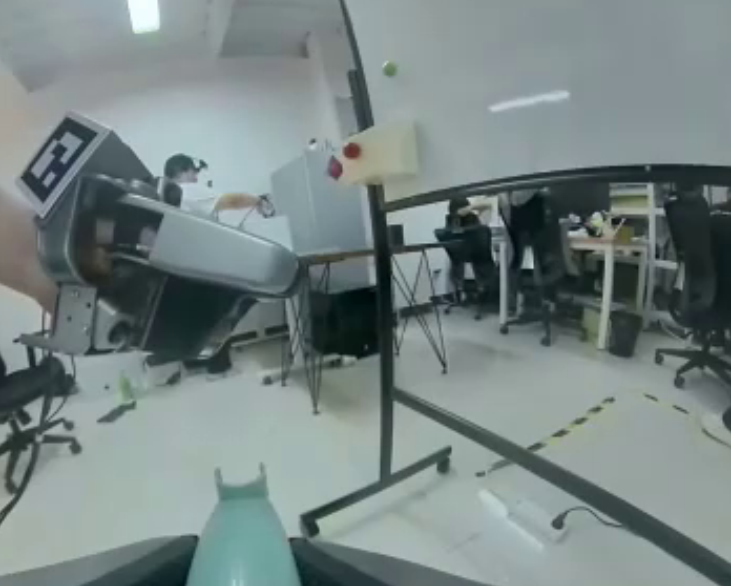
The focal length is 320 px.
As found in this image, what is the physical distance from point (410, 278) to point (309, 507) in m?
3.19

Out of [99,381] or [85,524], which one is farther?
[99,381]

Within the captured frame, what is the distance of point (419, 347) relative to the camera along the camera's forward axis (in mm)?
2713

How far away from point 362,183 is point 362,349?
199.9 cm

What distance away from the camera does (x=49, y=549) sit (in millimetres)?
508

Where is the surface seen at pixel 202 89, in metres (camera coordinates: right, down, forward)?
(-1.451, -2.203, 2.863)

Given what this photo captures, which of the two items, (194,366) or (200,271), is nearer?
(200,271)

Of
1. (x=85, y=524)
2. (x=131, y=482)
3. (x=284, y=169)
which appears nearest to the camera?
(x=85, y=524)

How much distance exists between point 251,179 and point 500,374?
277.8 cm

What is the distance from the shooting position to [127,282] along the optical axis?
0.446ft

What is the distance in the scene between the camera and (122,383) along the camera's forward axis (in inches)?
73.19

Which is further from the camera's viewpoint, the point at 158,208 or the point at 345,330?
the point at 345,330

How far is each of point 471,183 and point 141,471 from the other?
1.62m

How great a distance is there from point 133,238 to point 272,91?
12.695 feet

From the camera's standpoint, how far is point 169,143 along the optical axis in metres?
2.70

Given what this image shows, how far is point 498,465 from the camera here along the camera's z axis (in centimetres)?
121.2

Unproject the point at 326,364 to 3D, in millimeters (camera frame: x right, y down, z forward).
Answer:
(-284, 546, 2450)

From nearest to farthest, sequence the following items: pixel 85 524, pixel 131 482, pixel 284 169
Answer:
pixel 85 524 < pixel 131 482 < pixel 284 169

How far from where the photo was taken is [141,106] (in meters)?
2.55

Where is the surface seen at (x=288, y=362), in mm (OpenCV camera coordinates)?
(-565, 520, 2355)

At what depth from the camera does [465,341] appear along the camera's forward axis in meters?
2.83

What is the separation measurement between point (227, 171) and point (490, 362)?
285.5 cm

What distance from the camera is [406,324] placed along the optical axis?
3.47m
